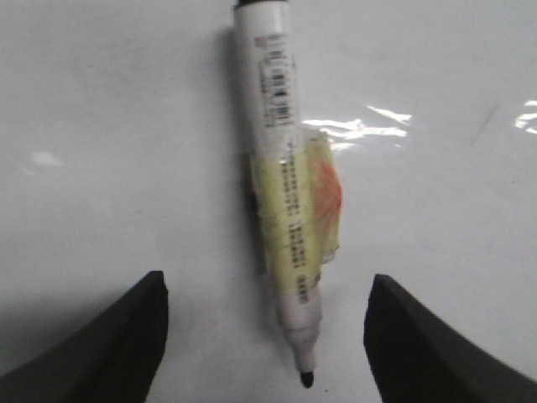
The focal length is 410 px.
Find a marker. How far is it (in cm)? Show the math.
Pixel: (294, 253)
Opposite edges: (257, 196), (311, 188)
Apparent size = sqrt((311 - 257)^2 + (196 - 188)^2) = 55 px
Physical size: about 1.7 cm
Depth = focal length * physical size / apparent size = 410 * 1.7 / 55 = 12.7 cm
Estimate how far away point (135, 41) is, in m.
0.137
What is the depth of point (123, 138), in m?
0.143
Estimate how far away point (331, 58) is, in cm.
14.2
